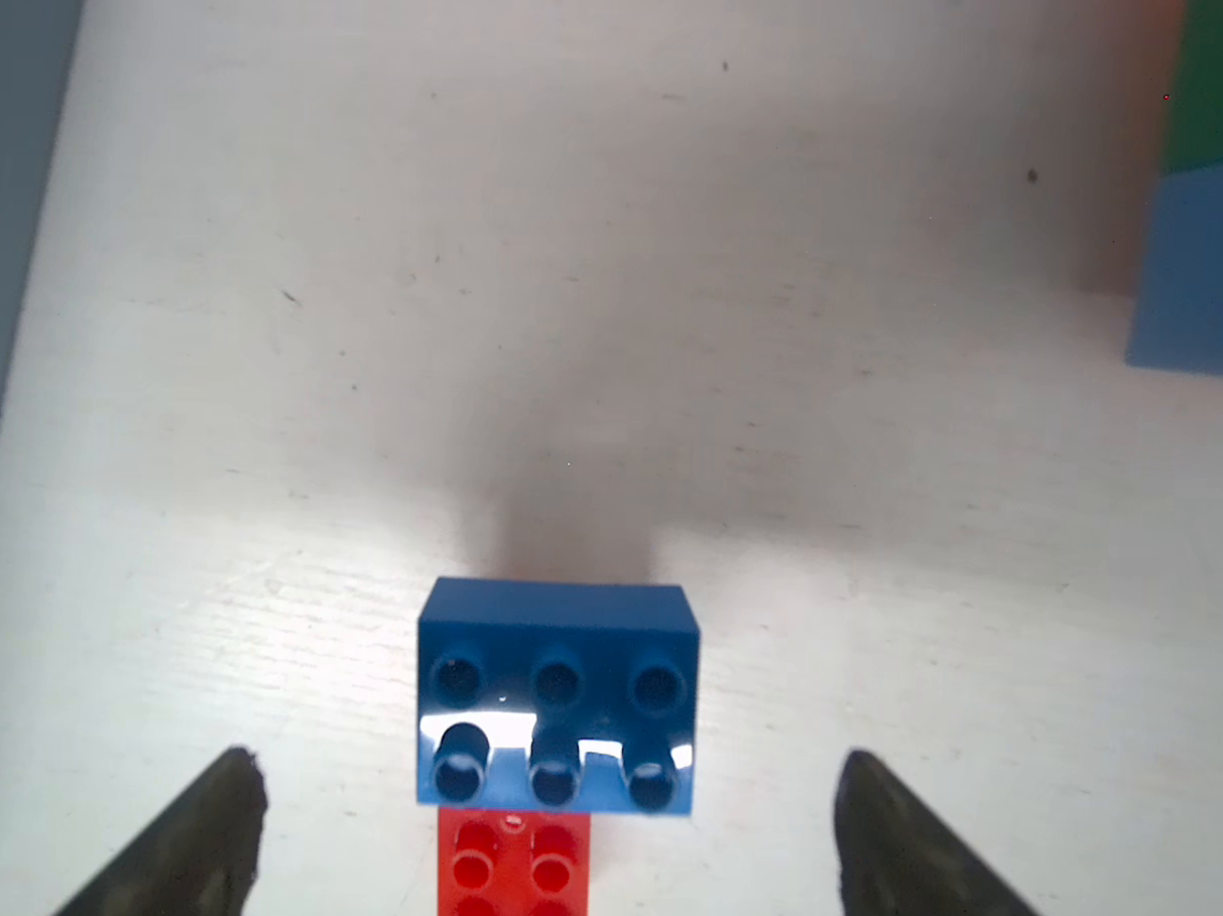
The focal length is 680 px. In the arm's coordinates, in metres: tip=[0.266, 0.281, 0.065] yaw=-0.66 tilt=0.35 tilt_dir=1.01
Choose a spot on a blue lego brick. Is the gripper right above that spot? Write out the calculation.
Blue lego brick: pixel (556, 701)
Spot straight below the gripper: (540, 717)
Offset right in the picture ≈ 0.003 m
Offset up in the picture ≈ 0.003 m
Picture right, in the arm's axes = (cos(yaw), sin(yaw)) = (cos(-0.66), sin(-0.66)) = (0.790, -0.613)
Picture up, in the arm's axes = (-sin(yaw), cos(yaw)) = (0.613, 0.790)
Move = offset right × picture right + offset up × picture up = 0.003 × (0.790, -0.613) + 0.003 × (0.613, 0.790) = (0.004, 0.001) m
New position = tip + move = (0.266, 0.281) + (0.004, 0.001) = (0.270, 0.282) m
Length of the move = √(0.004² + 0.001²) = 0.004 m
Lined up (within 0.02 m)? 0.004 < 0.02, so yes
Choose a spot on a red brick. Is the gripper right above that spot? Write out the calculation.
Red brick: pixel (512, 891)
Spot straight below the gripper: (540, 717)
Offset right in the picture ≈ -0.006 m
Offset up in the picture ≈ -0.048 m
Picture right, in the arm's axes = (cos(yaw), sin(yaw)) = (cos(-0.66), sin(-0.66)) = (0.790, -0.613)
Picture up, in the arm's axes = (-sin(yaw), cos(yaw)) = (0.613, 0.790)
Move = offset right × picture right + offset up × picture up = -0.006 × (0.790, -0.613) + (-0.048) × (0.613, 0.790) = (-0.034, -0.034) m
New position = tip + move = (0.266, 0.281) + (-0.034, -0.034) = (0.232, 0.247) m
Length of the move = √((-0.034)² + (-0.034)²) = 0.048 m
Lined up (within 0.02 m)? 0.048 ≥ 0.02, so no
